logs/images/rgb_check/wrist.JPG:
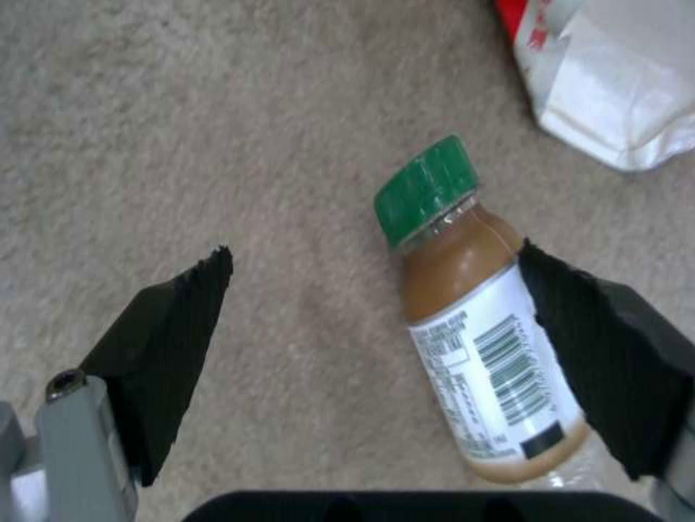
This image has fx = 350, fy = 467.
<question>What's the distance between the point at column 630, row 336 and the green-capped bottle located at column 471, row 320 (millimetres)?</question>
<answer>about 50 mm</answer>
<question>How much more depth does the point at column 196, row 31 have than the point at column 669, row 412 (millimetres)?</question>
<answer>about 68 mm</answer>
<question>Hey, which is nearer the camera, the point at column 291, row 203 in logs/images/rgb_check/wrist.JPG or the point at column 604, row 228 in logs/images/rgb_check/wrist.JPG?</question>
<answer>the point at column 291, row 203 in logs/images/rgb_check/wrist.JPG</answer>
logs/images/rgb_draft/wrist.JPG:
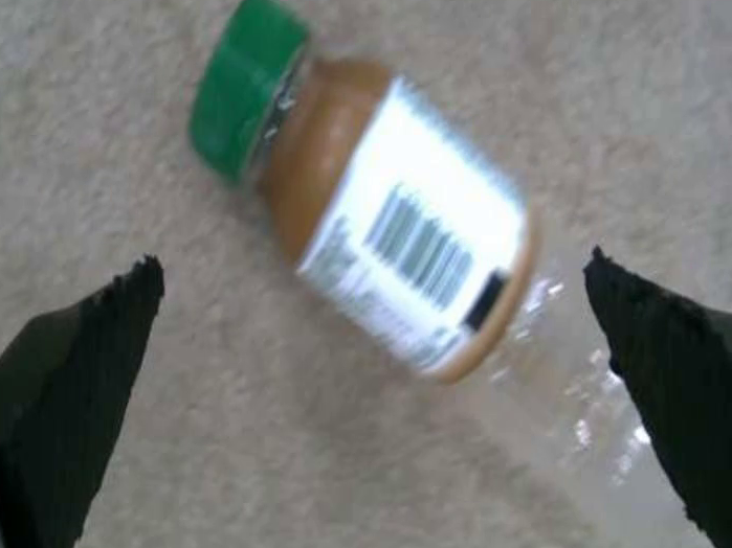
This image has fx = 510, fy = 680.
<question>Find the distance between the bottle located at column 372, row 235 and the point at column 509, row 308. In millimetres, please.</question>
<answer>about 44 mm</answer>
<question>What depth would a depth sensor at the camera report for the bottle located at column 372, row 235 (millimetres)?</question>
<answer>about 145 mm</answer>
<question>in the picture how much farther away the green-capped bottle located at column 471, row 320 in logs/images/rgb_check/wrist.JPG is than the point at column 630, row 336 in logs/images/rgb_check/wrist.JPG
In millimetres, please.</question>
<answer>about 45 mm</answer>
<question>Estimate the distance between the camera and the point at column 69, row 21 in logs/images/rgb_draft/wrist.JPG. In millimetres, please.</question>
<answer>about 167 mm</answer>
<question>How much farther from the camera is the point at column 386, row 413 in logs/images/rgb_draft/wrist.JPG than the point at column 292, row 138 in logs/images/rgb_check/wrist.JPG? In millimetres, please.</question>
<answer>44 mm</answer>
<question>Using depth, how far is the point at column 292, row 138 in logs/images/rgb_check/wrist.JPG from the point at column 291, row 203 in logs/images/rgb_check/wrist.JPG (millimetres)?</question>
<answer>about 20 mm</answer>
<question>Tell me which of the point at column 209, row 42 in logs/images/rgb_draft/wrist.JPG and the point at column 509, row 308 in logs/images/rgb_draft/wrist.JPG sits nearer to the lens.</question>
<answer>the point at column 509, row 308 in logs/images/rgb_draft/wrist.JPG</answer>
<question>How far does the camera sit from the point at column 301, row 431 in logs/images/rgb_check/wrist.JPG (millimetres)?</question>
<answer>about 136 mm</answer>
